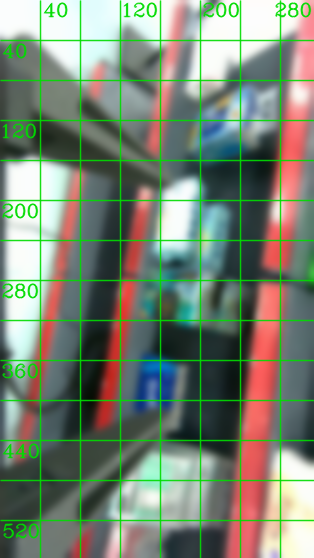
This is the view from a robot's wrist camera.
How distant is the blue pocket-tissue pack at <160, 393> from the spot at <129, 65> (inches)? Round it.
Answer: 51 inches.
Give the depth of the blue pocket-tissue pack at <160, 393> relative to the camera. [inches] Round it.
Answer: 27 inches.
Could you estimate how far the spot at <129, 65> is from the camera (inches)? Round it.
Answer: 47 inches.
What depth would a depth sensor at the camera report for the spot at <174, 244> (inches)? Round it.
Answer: 28 inches.
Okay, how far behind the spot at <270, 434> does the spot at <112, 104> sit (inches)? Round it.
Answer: 24 inches.
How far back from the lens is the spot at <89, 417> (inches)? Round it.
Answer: 41 inches.
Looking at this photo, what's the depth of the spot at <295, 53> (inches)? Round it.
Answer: 21 inches.
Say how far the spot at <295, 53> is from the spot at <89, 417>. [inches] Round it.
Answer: 46 inches.
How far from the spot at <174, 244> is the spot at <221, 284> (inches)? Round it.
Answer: 6 inches.
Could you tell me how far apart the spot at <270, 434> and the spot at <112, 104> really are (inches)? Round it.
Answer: 44 inches.
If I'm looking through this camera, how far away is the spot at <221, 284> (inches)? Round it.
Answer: 26 inches.
